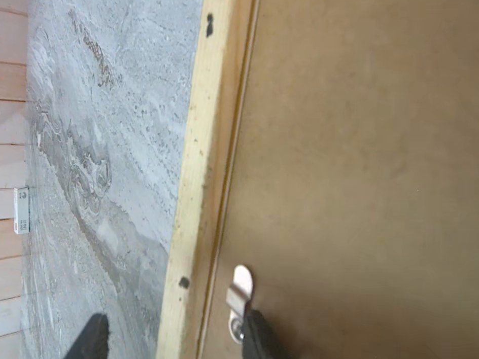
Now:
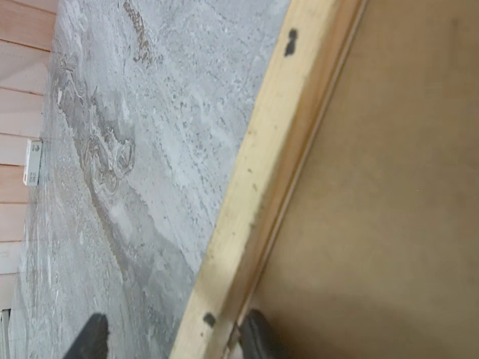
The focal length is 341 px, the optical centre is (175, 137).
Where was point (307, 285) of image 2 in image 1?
[253, 224]
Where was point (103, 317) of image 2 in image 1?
on the gripper
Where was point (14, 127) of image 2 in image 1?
out of view
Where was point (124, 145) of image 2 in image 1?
[101, 165]
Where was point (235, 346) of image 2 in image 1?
[213, 307]
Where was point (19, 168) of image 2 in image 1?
[10, 220]
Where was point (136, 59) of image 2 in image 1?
[100, 84]
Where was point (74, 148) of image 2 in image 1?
[58, 184]
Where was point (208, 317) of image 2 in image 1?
[182, 281]
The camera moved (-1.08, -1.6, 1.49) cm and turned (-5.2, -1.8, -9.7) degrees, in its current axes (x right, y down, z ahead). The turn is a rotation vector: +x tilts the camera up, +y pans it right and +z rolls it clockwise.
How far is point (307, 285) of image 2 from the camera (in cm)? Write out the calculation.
In image 1: (253, 224)
Lens distortion: small, but non-square pixels can throw off triangulation
Estimated depth ≈ 8.4 cm
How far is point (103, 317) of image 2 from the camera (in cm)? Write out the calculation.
In image 1: it moves with the camera, so can't triangulate
Estimated depth ≈ 9.2 cm
